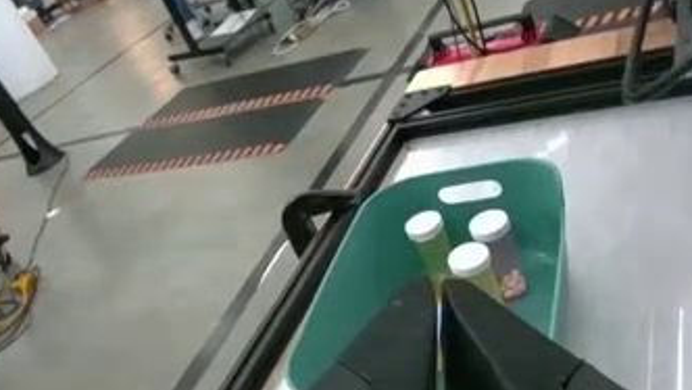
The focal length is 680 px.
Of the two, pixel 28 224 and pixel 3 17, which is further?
pixel 3 17

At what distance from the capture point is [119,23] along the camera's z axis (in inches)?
229.28

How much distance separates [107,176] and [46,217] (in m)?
0.36

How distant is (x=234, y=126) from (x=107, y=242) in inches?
34.56

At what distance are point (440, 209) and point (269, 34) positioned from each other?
425.9cm

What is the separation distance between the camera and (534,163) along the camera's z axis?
448 mm

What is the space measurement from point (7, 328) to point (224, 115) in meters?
1.49

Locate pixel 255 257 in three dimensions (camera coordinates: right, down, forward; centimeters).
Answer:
(-31.3, 21.7, 236.9)

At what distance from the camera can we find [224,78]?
13.771ft

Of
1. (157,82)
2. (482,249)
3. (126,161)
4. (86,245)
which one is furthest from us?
(157,82)

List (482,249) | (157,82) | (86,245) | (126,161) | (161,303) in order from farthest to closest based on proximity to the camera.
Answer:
1. (157,82)
2. (126,161)
3. (86,245)
4. (161,303)
5. (482,249)

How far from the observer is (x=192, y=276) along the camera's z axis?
7.984ft

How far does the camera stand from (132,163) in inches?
141.71

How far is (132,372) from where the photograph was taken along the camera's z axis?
2119 mm

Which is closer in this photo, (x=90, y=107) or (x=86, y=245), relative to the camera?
(x=86, y=245)

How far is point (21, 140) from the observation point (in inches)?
160.48

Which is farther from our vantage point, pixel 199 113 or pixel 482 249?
pixel 199 113

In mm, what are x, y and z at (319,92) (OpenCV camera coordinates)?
(-127, -507, 3364)

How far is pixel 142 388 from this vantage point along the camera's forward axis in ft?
6.64

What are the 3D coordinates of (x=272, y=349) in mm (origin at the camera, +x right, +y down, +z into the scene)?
(-56, 117, 519)

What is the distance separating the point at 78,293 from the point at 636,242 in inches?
101.43

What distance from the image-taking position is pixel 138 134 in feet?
13.00

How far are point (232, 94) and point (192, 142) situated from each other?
495mm
